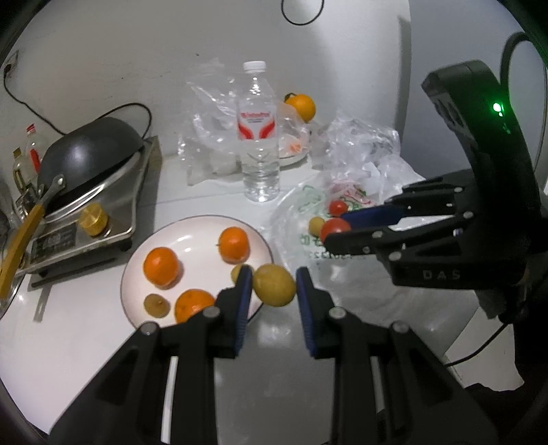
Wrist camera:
Comparing the yellow-green fruit and the white plate, the smaller distance from the camera belongs to the yellow-green fruit.
The physical width of the yellow-green fruit comes out to 2.3cm.
